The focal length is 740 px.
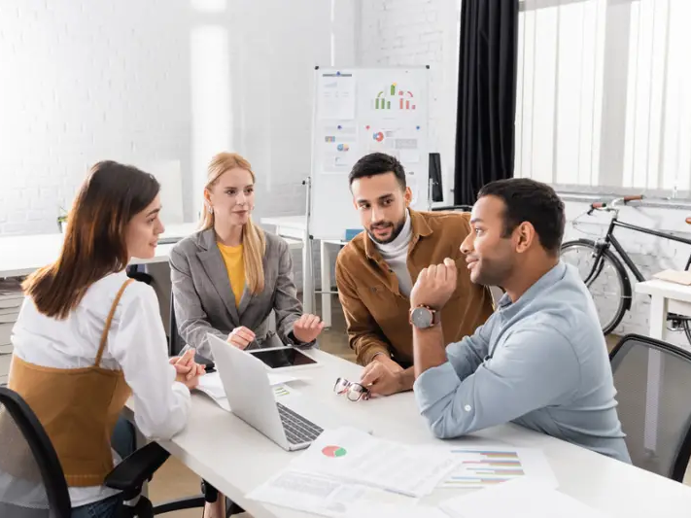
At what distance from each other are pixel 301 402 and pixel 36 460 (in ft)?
1.99

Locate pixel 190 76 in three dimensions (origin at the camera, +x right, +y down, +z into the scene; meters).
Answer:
(-1.22, -1.44, 5.83)

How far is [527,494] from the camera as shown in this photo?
124 centimetres

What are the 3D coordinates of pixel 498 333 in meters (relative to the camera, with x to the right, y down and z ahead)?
(0.34, 0.17, 1.67)

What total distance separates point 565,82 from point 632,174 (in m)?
0.82

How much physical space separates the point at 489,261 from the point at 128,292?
77 cm

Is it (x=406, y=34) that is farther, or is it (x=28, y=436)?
(x=406, y=34)

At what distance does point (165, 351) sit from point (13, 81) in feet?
13.7

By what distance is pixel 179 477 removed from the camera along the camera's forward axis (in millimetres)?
2919

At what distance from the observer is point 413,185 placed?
442cm

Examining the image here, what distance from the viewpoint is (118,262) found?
5.28 feet

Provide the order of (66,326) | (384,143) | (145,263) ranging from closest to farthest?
(66,326)
(145,263)
(384,143)

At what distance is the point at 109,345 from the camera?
60.0 inches

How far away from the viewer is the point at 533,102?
5.35 metres

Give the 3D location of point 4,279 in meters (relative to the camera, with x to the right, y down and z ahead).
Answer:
(-1.61, 0.10, 3.49)

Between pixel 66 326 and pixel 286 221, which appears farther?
pixel 286 221

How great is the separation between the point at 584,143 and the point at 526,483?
4181 millimetres

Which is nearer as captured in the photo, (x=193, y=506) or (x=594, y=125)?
(x=193, y=506)

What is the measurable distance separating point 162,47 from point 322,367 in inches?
170

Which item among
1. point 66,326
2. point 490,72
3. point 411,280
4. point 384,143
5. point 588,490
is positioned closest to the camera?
point 588,490

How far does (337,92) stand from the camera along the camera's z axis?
441 cm

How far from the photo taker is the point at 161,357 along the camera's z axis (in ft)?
5.09

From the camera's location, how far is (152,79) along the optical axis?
222 inches
